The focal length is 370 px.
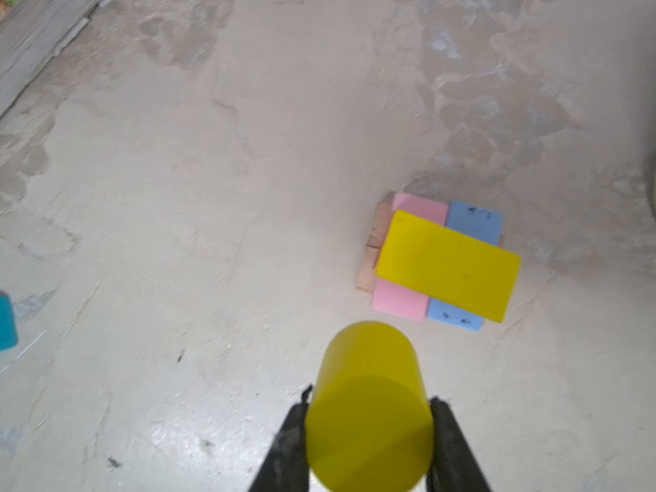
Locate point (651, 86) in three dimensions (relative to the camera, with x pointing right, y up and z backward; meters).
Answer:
(0.207, 0.096, -0.211)

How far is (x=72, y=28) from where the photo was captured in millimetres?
244

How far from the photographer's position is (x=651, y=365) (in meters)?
0.207

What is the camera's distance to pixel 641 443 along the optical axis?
0.678 ft

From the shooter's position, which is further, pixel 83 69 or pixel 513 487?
pixel 83 69

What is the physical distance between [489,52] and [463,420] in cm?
21.3

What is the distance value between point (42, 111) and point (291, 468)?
27.2 centimetres

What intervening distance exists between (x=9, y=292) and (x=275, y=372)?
6.58 inches

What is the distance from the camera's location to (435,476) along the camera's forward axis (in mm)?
82

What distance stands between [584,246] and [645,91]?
0.103m

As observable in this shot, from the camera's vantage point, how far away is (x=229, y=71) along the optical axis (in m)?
0.239

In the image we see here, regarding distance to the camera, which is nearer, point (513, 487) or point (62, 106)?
point (513, 487)

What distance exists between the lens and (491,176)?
0.220 metres

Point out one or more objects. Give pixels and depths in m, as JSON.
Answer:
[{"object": "tower", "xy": [445, 266], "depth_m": 0.163}, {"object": "yellow cylinder", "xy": [368, 412], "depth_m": 0.085}]

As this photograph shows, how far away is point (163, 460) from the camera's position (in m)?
0.235

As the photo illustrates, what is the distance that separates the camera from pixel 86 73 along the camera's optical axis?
0.249 metres

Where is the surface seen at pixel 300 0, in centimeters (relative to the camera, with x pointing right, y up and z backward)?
(-1.7, 15.0, -23.6)
